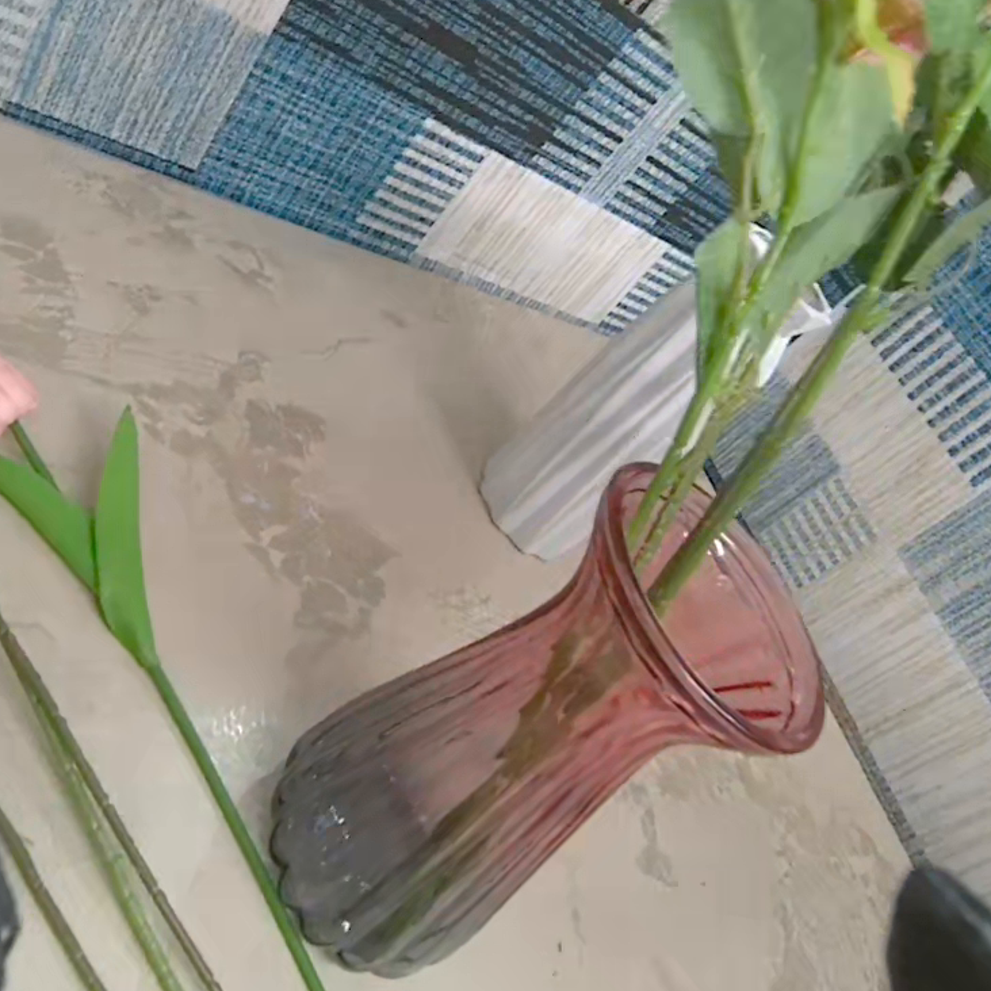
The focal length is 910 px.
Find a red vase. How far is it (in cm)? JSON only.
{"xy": [440, 784], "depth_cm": 33.2}
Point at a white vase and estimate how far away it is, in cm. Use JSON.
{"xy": [603, 423], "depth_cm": 57.1}
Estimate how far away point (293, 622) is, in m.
0.462
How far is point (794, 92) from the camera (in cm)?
25.2
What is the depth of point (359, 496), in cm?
54.9
